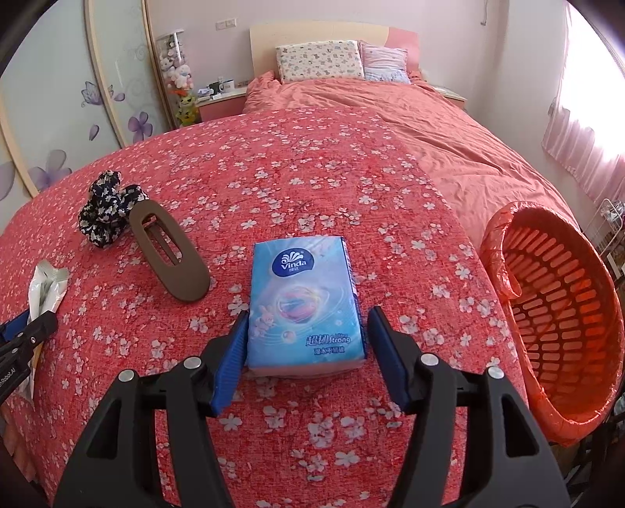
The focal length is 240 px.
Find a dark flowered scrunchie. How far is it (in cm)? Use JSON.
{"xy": [109, 221], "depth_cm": 15.0}
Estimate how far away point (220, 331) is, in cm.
12.3
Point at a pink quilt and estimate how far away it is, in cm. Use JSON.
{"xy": [476, 172], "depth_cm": 68.2}
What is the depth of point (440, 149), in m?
0.796
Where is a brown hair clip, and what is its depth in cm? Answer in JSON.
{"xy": [185, 277], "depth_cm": 13.3}
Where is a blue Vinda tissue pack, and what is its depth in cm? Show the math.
Position in the image: (304, 320)
Edge pixels: (250, 309), (356, 304)
Apparent size = √((356 − 250)² + (309 − 304)²) = 106 px
True size ≈ 5.0 cm
Distance = focal length × true size / apparent size = 240 × 5.0 / 106 = 11.3 cm
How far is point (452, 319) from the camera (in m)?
0.123
